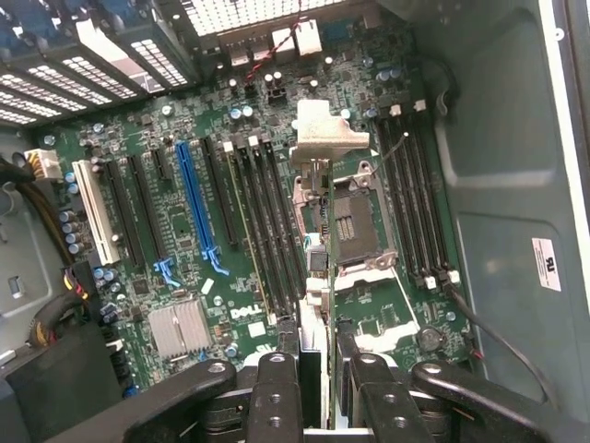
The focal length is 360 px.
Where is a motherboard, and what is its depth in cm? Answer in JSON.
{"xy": [191, 217], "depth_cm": 30.6}
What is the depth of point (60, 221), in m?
0.30
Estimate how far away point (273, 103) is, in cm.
29.9
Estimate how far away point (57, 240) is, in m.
0.30
